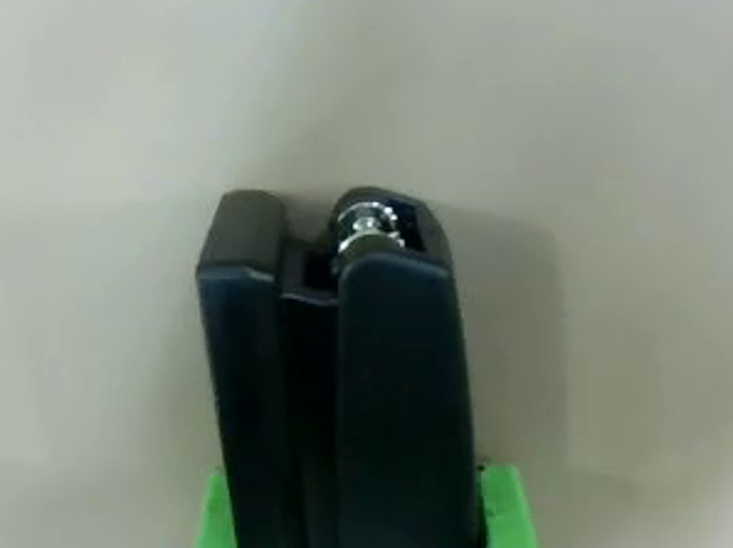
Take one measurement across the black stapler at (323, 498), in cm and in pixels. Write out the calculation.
True size ≈ 3.4 cm
Edge pixels: (233, 512), (475, 477)
Apparent size = √((475 - 233)² + (512 - 477)²) = 245 px
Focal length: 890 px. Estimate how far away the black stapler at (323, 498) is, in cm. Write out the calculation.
Distance = focal length × true size / apparent size = 890 × 3.4 / 245 = 12.4 cm
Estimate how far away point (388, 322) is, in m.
0.111
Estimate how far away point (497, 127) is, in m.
0.130
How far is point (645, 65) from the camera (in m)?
0.124
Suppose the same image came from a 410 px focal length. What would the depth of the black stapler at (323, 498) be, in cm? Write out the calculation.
Distance = focal length × true size / apparent size = 410 × 3.4 / 245 = 5.7 cm
